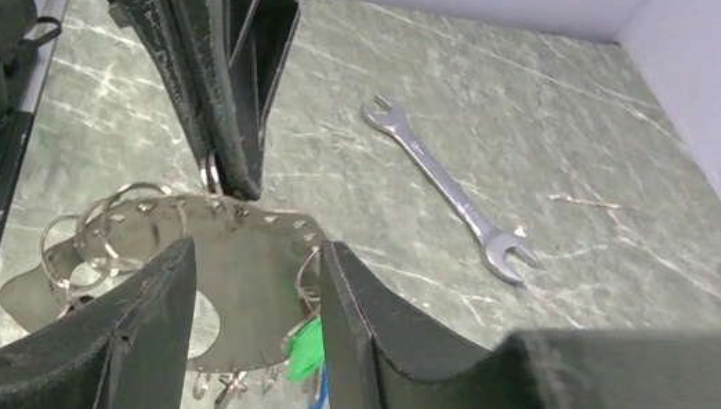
how much deeper in the frame is the spot at [700, 43] than the spot at [474, 127]
[cm] A rough figure will do. Spell it out. Answer: Eleven centimetres
closer one? the spot at [598, 94] / the spot at [256, 7] Answer: The spot at [256, 7]
How much more remote from the camera is the spot at [593, 227] than the spot at [482, 278] in cm? A rough figure will do. Spell it out. Answer: Nine centimetres
Depth estimate for the spot at [336, 225], please. [cm] A rough figure will do. Spell it out. Answer: Fifty-one centimetres
Straight-line distance, the spot at [256, 7] to the spot at [336, 225] in cm? A rough figure will do. Spell it out. Answer: Thirty-two centimetres
